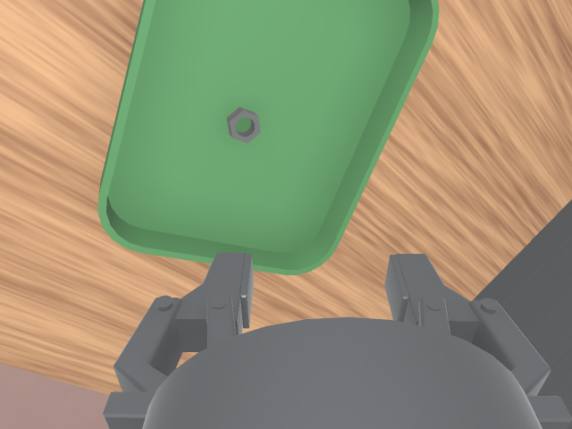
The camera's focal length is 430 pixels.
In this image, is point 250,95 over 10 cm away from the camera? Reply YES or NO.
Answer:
YES
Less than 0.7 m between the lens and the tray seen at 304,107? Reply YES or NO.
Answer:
YES
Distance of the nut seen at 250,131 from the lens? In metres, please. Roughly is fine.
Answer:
0.29 m
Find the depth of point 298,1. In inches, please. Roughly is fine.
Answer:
10 in
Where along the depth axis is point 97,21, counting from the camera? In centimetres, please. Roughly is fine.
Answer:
24 cm
